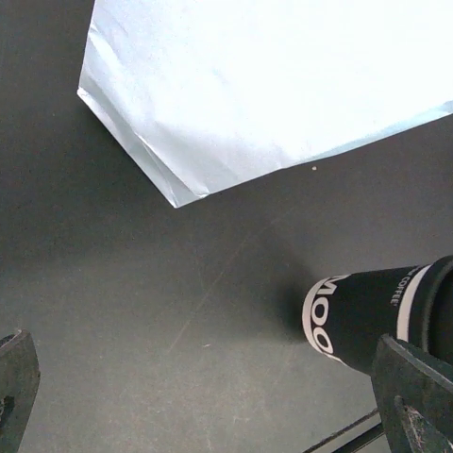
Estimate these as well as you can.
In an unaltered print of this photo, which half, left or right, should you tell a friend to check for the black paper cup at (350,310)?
Right

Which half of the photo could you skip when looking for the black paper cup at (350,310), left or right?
Left

